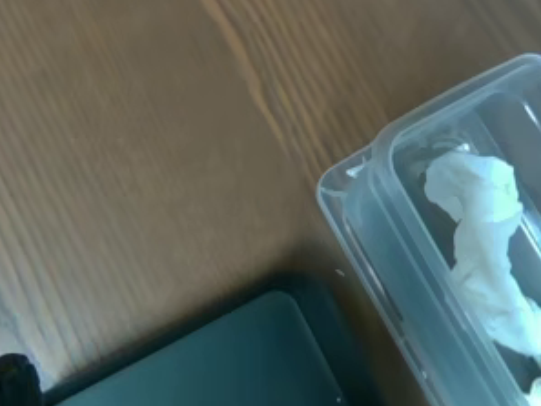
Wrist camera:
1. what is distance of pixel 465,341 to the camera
Looking through the camera, pixel 465,341 is about 36 centimetres away.
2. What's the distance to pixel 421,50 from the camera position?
The estimated depth of pixel 421,50 from the camera is 44 centimetres.
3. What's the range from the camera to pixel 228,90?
Pixel 228,90 appears at a camera distance of 40 centimetres.
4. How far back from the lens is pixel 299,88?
The distance between the lens and pixel 299,88 is 41 centimetres.
